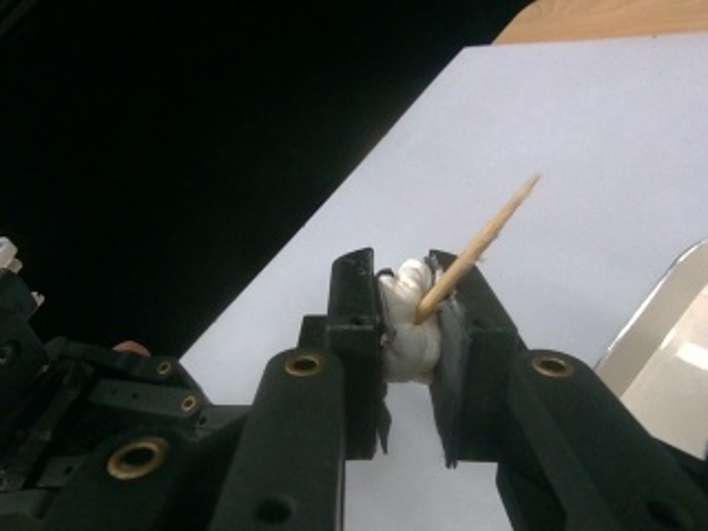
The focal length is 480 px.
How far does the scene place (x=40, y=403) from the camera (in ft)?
0.560

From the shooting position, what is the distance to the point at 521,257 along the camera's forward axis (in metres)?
0.283

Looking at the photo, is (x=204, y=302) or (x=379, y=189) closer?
(x=379, y=189)

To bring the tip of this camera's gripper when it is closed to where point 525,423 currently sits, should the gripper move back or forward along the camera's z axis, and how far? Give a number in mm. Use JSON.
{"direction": "back", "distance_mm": 47}

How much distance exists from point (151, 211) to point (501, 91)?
0.586 meters

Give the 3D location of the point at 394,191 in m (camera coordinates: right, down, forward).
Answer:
(0.035, -0.063, 0.407)

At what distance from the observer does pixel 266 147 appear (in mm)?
802

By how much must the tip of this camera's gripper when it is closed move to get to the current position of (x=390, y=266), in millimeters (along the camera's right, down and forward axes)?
(18, -8, 240)

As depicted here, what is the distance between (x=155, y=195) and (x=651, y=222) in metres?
0.709

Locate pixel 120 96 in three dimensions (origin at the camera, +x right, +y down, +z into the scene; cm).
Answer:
(-35.0, -25.4, 71.5)

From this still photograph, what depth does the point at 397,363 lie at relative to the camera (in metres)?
0.092

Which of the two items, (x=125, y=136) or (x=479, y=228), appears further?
(x=125, y=136)

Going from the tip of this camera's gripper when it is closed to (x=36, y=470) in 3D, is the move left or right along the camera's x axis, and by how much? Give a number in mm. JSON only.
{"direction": "left", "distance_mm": 112}

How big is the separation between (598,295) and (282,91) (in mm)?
673

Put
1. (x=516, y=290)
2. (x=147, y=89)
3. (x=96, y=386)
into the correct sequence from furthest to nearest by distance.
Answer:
(x=147, y=89)
(x=516, y=290)
(x=96, y=386)

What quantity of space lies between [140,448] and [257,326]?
0.359 metres

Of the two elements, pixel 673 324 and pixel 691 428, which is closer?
pixel 691 428

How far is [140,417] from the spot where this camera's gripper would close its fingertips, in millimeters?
101

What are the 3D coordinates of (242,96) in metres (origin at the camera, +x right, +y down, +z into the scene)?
(-0.180, -0.272, 0.771)

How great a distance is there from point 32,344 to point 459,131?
33.9cm

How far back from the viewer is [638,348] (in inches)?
7.91

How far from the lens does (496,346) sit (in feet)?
0.254

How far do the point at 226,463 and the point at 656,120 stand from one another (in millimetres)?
314

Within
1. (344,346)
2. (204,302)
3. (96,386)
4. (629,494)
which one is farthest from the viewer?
(204,302)

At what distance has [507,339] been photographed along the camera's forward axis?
0.254 feet

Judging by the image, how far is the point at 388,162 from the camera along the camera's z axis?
44.2 cm

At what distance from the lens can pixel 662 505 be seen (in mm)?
48
